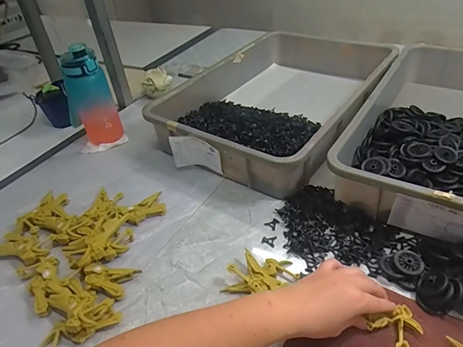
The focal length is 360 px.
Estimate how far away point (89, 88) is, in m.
0.747
